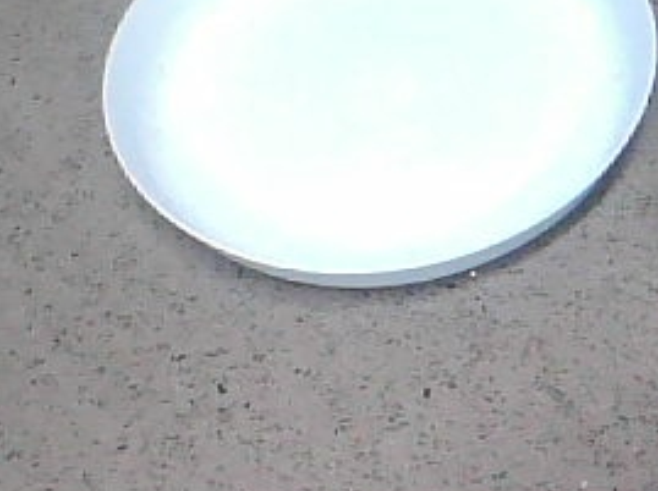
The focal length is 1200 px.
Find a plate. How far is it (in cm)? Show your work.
Pixel: (392, 67)
Edges: (106, 78), (651, 78)
Span in pixels = 651 - 106 = 545 px
Actual span: about 18.1 cm
Distance = focal length * actual span / span in pixels = 1200 * 18.1 / 545 = 39.9 cm
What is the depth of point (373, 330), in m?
0.364
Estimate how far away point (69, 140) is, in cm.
41.7
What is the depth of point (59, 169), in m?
0.411
